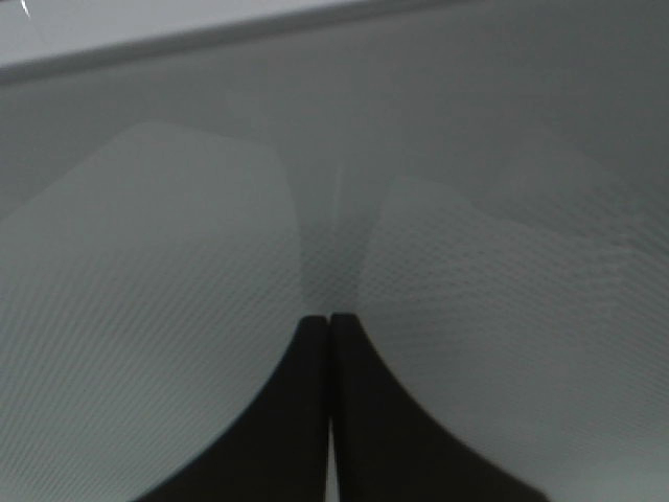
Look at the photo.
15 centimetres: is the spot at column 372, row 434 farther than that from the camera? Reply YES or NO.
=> NO
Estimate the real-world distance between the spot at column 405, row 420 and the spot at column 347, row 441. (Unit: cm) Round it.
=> 1 centimetre
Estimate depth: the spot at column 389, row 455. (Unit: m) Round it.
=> 0.07 metres
